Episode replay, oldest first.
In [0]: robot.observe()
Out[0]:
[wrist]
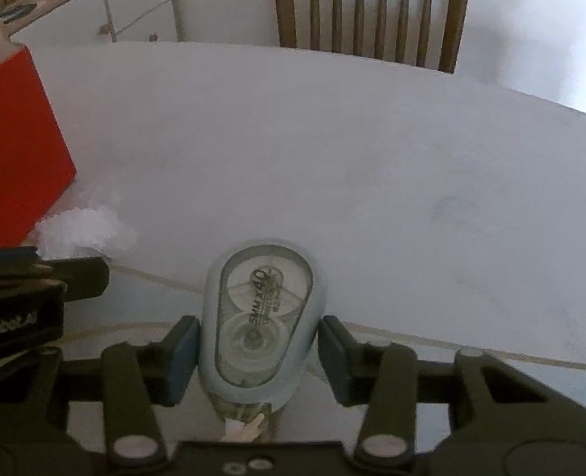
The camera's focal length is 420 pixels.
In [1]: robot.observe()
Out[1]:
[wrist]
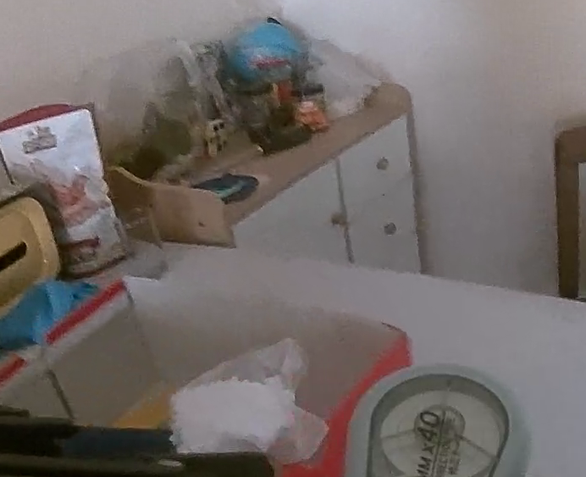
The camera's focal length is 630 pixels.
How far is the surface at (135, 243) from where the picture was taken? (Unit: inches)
Approx. 30.1 inches
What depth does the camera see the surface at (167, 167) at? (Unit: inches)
Approx. 40.0 inches
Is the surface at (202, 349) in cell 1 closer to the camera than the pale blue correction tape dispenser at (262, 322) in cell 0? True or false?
False
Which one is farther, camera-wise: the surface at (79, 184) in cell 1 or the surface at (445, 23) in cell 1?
The surface at (445, 23) in cell 1
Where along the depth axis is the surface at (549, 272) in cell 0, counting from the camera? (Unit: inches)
Approx. 8.5 inches
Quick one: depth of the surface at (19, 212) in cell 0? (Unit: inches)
Approx. 9.0 inches
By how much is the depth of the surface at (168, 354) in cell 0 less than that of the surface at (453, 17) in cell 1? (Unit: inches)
41.2 inches
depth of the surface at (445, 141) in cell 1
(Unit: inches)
Approx. 49.7 inches
